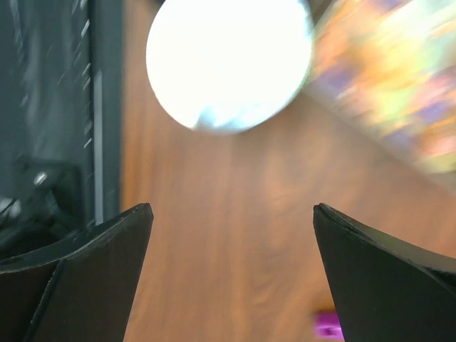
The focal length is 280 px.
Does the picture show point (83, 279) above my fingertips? No.
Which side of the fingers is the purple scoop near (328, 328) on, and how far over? 11.3 cm to the right.
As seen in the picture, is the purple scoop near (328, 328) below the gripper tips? Yes.
